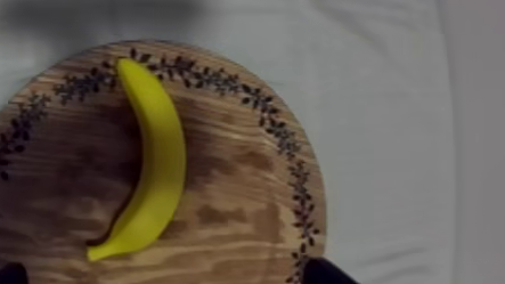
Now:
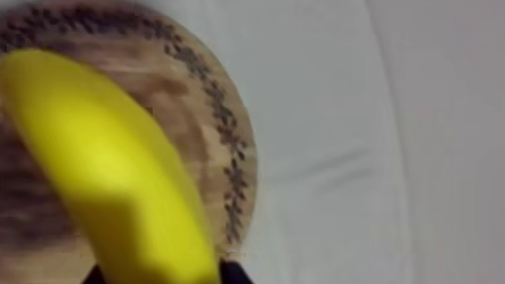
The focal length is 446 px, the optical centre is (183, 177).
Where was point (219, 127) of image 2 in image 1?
[296, 209]
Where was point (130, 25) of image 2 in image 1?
[229, 86]
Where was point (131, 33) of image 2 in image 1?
[229, 95]
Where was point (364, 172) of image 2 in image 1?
[415, 267]
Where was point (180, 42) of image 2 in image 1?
[276, 116]
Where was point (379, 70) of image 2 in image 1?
[449, 168]
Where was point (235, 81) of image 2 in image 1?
[319, 163]
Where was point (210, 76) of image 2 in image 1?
[297, 156]
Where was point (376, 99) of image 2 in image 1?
[441, 197]
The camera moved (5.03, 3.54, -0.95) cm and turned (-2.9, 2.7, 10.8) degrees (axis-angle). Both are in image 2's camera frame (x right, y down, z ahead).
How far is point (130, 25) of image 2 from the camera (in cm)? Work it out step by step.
Same point in image 1: (229, 86)
Lens distortion: too large to triangulate
Depth by eye: about 35.5 cm
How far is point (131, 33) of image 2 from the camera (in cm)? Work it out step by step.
Same point in image 1: (229, 95)
Lens distortion: too large to triangulate
Depth by eye: about 35.7 cm
